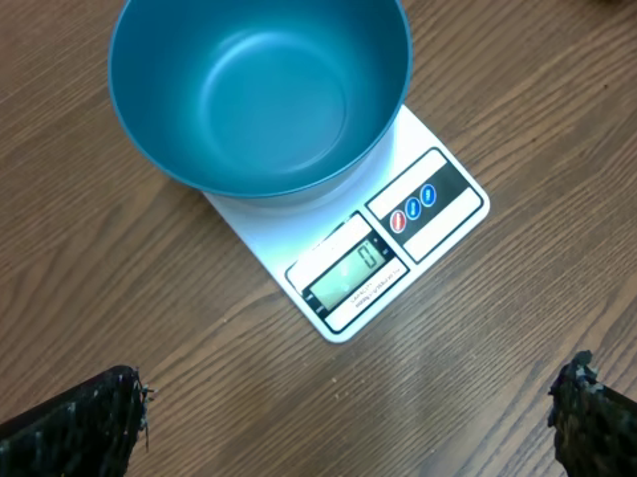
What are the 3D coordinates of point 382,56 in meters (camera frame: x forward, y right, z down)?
(0.267, 0.041, -0.114)

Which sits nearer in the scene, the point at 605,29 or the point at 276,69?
the point at 276,69

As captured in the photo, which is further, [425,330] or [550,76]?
[550,76]

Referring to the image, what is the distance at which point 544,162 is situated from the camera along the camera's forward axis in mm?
316

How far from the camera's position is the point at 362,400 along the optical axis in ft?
0.962

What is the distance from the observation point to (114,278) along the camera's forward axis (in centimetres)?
32.7

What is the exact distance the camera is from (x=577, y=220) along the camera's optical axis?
0.999 feet

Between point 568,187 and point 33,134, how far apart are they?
0.419 metres

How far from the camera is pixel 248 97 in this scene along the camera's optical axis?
303 millimetres

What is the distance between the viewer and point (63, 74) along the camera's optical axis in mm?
368

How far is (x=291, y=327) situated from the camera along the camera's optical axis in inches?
12.11

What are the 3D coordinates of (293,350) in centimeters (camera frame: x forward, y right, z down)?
(30.4, -1.7, 7.9)

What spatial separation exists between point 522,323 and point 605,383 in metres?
0.069

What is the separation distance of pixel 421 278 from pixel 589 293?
12.2cm

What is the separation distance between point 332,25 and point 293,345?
0.223m

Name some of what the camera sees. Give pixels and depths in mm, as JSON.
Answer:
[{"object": "blue bowl", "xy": [260, 93], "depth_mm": 303}, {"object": "white scale", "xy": [385, 245], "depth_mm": 296}]

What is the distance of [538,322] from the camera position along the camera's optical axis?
293mm
